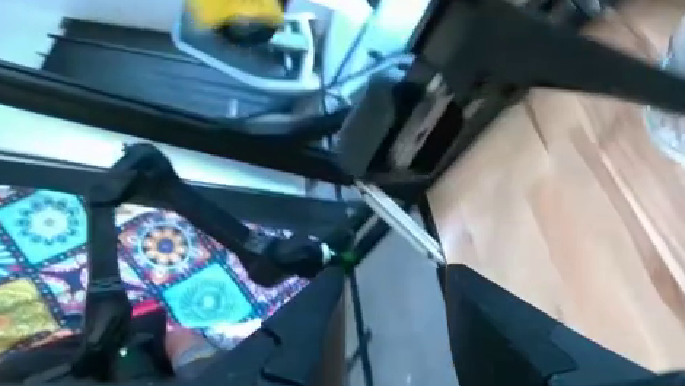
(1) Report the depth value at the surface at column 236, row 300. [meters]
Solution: About 2.19 m.
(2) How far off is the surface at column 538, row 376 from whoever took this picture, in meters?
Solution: About 0.06 m.
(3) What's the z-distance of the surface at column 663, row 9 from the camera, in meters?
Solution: About 0.40 m.
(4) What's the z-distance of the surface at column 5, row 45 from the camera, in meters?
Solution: About 2.96 m.
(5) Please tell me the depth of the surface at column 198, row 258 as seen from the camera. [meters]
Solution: About 2.23 m.
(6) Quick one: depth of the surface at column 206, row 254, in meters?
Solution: About 2.26 m.
